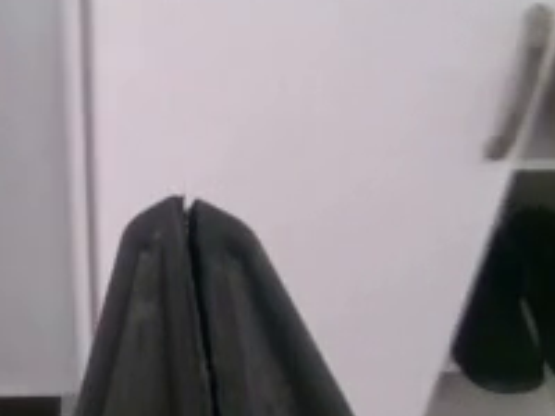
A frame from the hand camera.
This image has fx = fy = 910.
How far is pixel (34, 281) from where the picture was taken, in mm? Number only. 942
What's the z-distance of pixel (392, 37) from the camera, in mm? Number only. 503
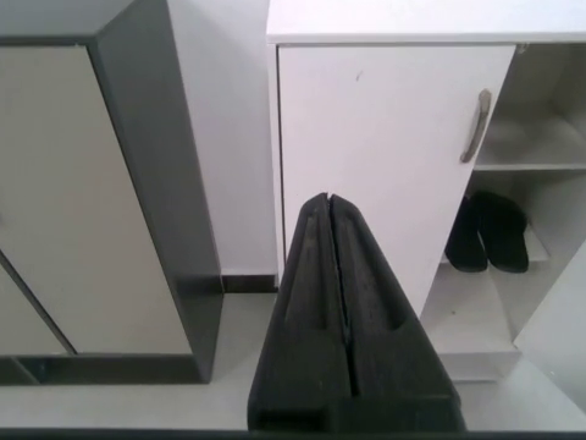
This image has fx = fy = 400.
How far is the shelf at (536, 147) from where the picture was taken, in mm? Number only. 629
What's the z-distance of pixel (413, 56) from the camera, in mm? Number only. 425
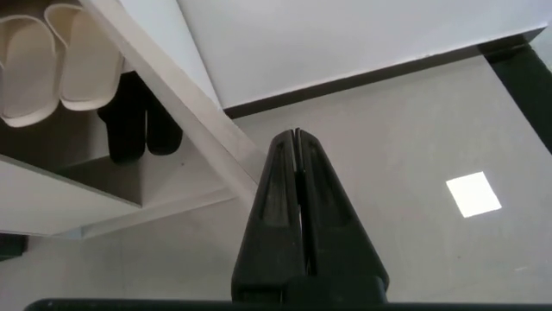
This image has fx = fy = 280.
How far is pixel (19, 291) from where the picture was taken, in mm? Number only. 888
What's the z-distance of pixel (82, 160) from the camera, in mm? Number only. 630
